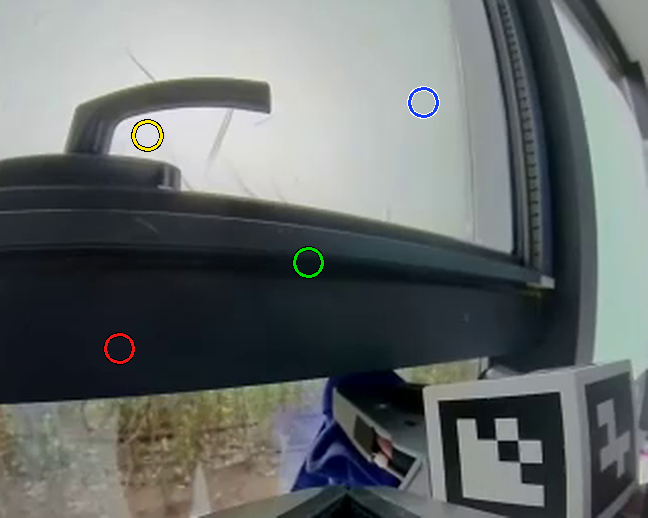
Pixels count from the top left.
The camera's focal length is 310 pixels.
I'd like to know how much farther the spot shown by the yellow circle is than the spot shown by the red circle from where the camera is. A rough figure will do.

7 centimeters

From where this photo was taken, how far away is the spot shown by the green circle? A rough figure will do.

19 centimeters

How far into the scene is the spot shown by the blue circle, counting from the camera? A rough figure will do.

34 centimeters

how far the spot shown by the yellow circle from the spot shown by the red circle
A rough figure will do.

15 centimeters

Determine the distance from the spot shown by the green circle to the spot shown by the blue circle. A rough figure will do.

27 centimeters

